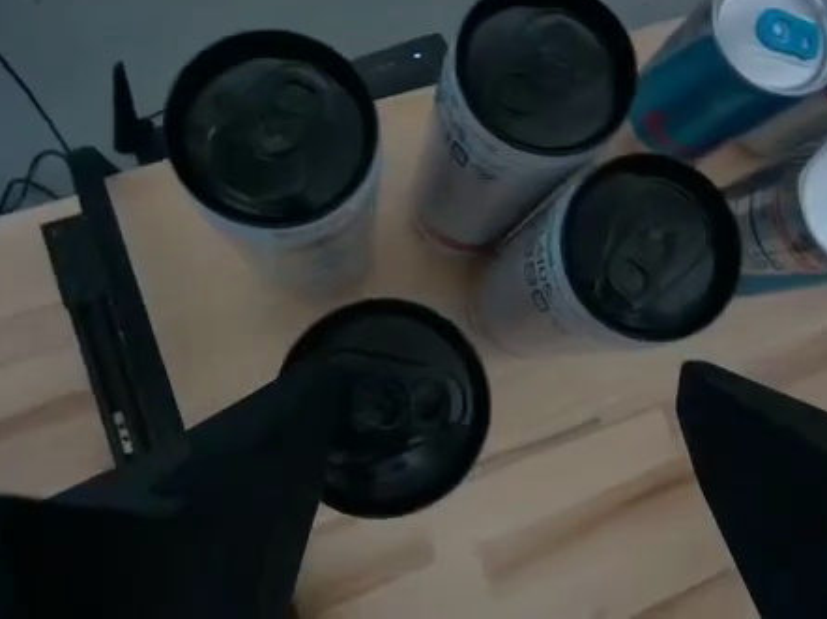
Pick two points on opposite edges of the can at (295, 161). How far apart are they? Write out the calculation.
Actual size ~ 5.3 cm
Edge pixels: (171, 161), (380, 161)
Apparent size = 380 - 171 = 209 px
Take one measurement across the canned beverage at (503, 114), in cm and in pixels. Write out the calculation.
Actual size ~ 5.0 cm
Edge pixels: (438, 84), (594, 156)
Apparent size = sqrt((594 - 438)**2 + (156 - 84)**2) = 172 px
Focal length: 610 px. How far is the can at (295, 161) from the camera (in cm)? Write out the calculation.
Distance = focal length * actual size / apparent size = 610 * 5.3 / 209 = 15.5 cm
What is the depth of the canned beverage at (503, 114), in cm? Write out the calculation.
Distance = focal length * actual size / apparent size = 610 * 5.0 / 172 = 17.7 cm
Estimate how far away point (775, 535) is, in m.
0.080
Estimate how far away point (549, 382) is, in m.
0.471
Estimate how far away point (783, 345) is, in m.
0.506
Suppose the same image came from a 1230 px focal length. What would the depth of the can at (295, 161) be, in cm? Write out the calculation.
Distance = focal length * actual size / apparent size = 1230 * 5.3 / 209 = 31.2 cm
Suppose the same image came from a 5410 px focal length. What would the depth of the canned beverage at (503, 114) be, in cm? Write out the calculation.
Distance = focal length * actual size / apparent size = 5410 * 5.0 / 172 = 157.3 cm
